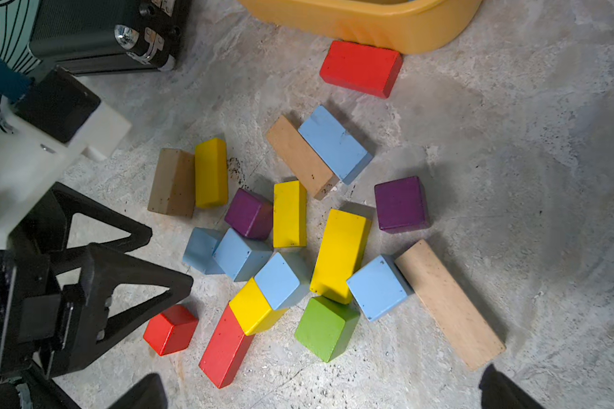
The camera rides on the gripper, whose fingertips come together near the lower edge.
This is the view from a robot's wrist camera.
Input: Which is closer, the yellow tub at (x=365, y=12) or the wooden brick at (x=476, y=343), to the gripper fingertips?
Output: The wooden brick
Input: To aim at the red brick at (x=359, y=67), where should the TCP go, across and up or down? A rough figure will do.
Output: Right 32 millimeters, then up 69 millimeters
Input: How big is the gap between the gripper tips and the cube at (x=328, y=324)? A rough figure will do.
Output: 121 millimeters
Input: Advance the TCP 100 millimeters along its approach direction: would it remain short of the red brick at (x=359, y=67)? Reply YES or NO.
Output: YES
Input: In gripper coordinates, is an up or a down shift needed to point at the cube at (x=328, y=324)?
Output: Down
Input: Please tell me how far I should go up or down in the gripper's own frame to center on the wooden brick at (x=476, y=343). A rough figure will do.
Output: Down 63 millimeters
